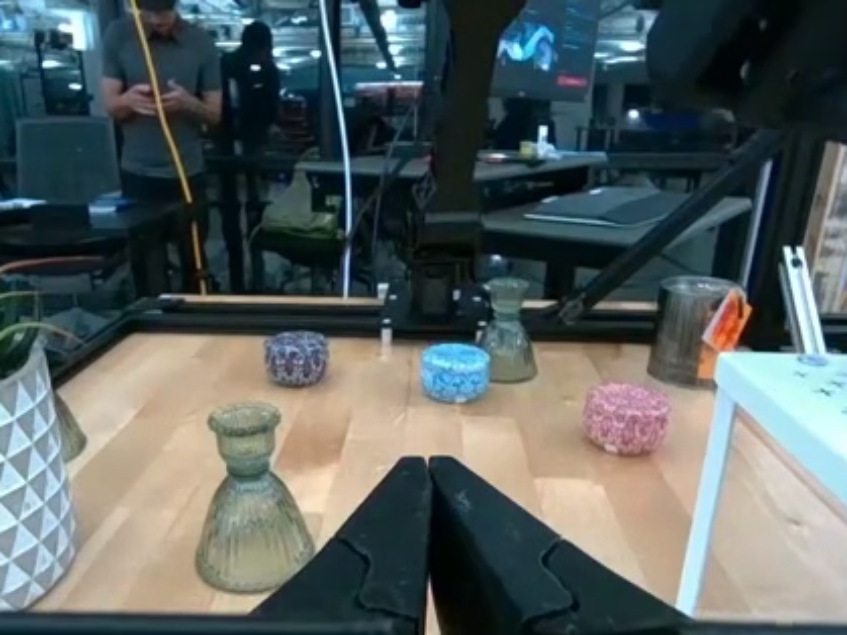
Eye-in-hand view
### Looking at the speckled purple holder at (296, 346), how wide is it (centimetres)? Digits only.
5.8

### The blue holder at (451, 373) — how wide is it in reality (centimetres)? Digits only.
6.0

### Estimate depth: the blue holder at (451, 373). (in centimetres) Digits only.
58.8

